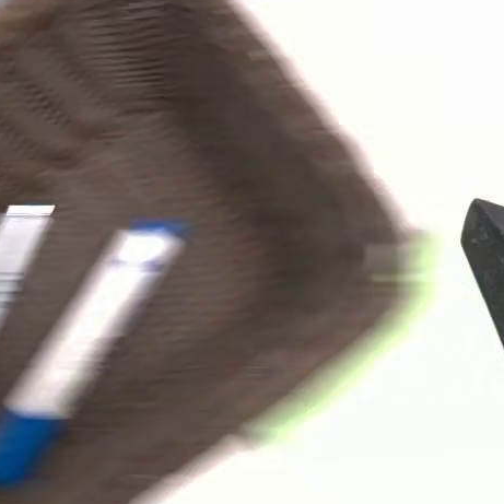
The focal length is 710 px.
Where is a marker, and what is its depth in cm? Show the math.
Position in the image: (142, 250)
Endpoints: (49, 335), (99, 367)
Size in the image = sqrt((99 - 49)**2 + (367 - 335)**2) = 59 px
Physical size ~ 3.1 cm
Distance from the camera = focal length * physical size / size in the image = 710 * 3.1 / 59 = 37.3 cm
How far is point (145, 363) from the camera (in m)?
0.34
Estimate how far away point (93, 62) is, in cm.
34.4
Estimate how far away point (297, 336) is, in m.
0.25
